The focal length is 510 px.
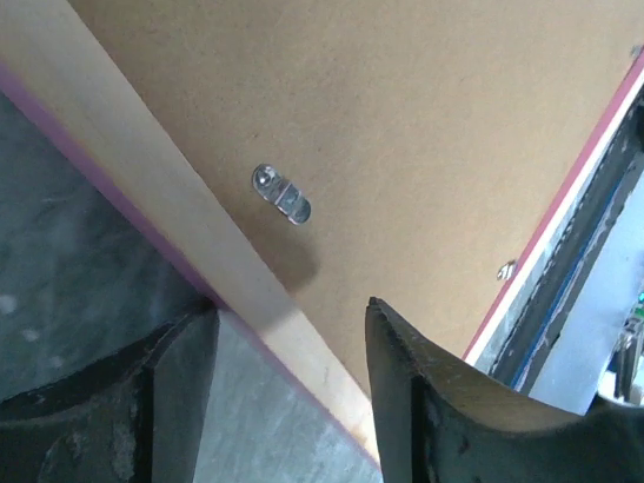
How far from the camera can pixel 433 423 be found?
7.1 centimetres

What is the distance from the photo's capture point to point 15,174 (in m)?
0.102

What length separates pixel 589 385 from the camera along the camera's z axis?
2.452 feet

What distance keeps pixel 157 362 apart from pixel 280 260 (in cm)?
7.8

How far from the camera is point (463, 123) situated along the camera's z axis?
22.4cm

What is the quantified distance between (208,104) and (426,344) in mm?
79

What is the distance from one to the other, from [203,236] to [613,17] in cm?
31.0

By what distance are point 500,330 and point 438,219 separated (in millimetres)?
168

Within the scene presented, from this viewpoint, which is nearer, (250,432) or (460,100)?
(250,432)

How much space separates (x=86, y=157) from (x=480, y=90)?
0.176 m

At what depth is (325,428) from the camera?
0.738 feet

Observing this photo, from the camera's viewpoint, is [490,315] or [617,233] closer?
[490,315]

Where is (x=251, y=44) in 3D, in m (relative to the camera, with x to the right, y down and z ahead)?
(-0.019, -0.052, 0.133)

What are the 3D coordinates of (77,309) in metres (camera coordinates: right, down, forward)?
(-0.059, 0.016, 0.121)

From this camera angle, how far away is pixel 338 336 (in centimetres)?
20.3

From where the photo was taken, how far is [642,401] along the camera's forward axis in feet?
3.432

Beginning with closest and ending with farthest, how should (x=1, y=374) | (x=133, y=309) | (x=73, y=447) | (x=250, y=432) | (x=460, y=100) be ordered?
(x=73, y=447) < (x=1, y=374) < (x=133, y=309) < (x=250, y=432) < (x=460, y=100)

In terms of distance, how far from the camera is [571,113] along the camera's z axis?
313 mm

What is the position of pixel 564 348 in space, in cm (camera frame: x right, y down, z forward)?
(24.9, 11.0, 52.5)

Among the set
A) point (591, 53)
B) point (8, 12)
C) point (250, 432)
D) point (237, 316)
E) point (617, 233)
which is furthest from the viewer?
point (617, 233)

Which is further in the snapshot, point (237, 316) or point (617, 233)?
point (617, 233)

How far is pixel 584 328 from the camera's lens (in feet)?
1.884

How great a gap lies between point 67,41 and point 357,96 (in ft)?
0.312
